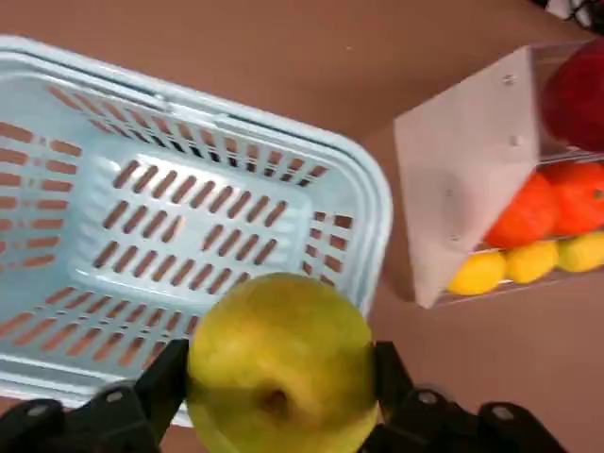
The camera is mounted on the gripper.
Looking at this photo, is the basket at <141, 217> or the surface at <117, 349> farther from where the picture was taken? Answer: The basket at <141, 217> is further.
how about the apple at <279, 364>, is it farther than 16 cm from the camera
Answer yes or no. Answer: No.
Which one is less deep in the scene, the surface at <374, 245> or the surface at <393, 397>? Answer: Pretty sure it's the surface at <393, 397>.
